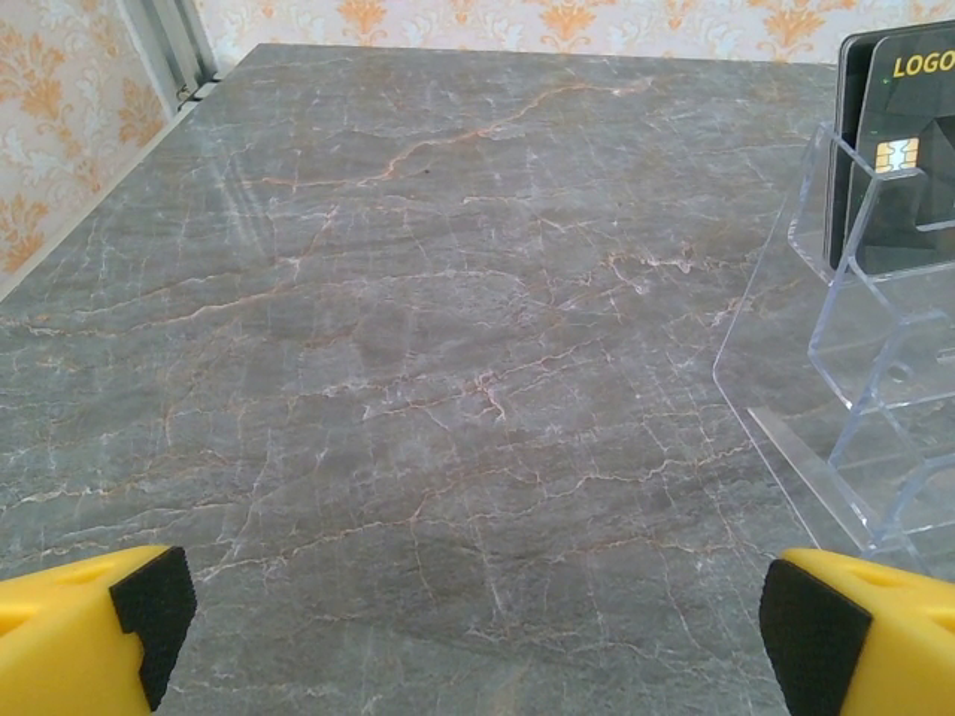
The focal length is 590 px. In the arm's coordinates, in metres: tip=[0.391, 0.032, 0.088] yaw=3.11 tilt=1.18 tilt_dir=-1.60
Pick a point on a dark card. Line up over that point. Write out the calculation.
Dark card: at (896, 149)
Where the gripper would land: (482, 694)
Gap right in the image ≈ 0.100 m
Gap up in the image ≈ 0.094 m
Image right, in the arm's axes = (cos(yaw), sin(yaw)) = (cos(3.11), sin(3.11)) = (-1.000, 0.032)
Image up, in the arm's axes = (-sin(yaw), cos(yaw)) = (-0.032, -1.000)
Move = gap right * image right + gap up * image up = 0.100 * (-1.000, 0.032) + 0.094 * (-0.032, -1.000) = (-0.103, -0.091) m
Target = tip + move = (0.391, 0.032) + (-0.103, -0.091) = (0.288, -0.059) m
Length of the move = sqrt((-0.103)^2 + (-0.091)^2) = 0.137 m
Already lined up (within 0.02 m)? 0.137 >= 0.02, so no
